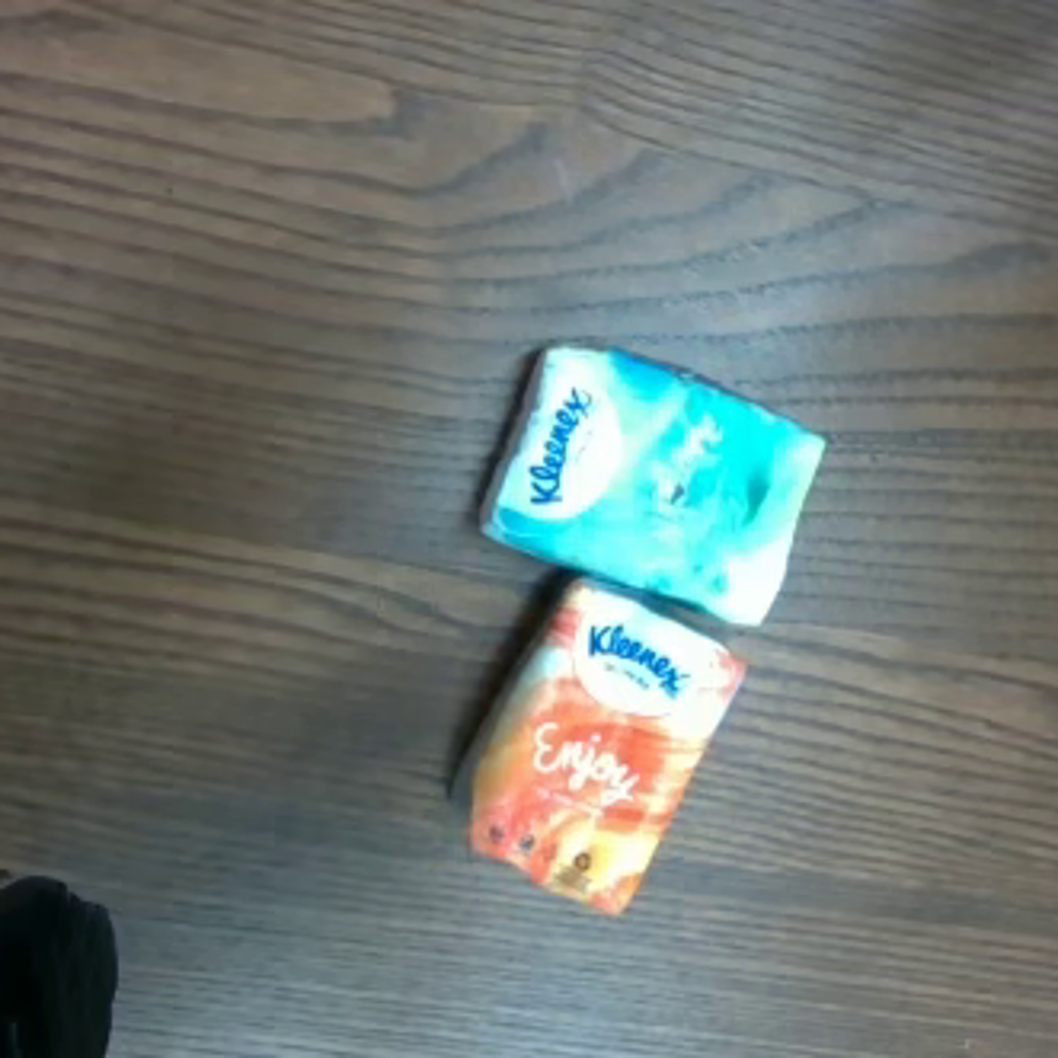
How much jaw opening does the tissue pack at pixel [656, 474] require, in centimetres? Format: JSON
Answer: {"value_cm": 7.5}
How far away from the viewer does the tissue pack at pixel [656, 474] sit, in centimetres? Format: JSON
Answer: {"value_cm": 25.7}
